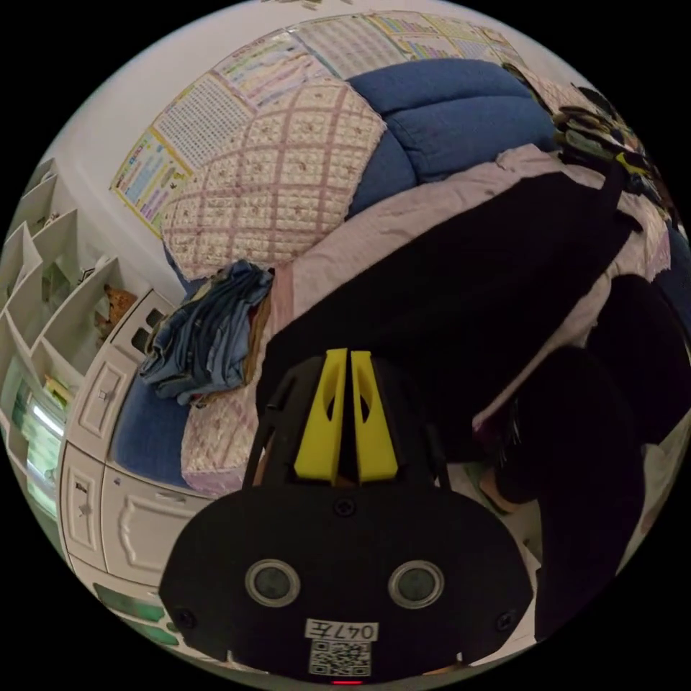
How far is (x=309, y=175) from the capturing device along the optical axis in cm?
78.9

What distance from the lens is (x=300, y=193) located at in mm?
840

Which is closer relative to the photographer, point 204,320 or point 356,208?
point 204,320

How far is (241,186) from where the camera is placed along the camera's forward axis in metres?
0.808

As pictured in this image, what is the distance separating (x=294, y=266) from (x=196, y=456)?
106.5cm

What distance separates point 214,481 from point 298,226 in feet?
4.167

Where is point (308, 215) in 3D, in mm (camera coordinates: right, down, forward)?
(-213, -720, 917)

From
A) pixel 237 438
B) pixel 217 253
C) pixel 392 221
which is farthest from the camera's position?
pixel 217 253

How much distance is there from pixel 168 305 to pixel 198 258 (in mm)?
1021

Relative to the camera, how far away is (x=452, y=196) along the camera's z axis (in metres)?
0.698

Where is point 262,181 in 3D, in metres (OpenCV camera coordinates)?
(-0.461, -0.909, 0.794)

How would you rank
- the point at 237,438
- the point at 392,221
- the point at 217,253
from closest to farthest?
the point at 237,438
the point at 392,221
the point at 217,253

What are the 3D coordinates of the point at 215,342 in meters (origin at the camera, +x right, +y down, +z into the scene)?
(-0.528, -0.041, 0.703)

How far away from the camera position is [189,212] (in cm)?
85.5

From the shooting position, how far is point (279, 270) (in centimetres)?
105.5

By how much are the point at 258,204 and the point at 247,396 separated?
3.230 ft

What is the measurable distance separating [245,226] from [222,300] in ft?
1.683

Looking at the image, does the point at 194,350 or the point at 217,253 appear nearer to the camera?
the point at 194,350

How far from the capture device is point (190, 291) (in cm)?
110.3

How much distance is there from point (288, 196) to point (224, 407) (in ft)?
3.465

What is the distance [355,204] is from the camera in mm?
920

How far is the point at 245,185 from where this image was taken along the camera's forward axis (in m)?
0.806

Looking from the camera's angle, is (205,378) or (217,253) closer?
(205,378)
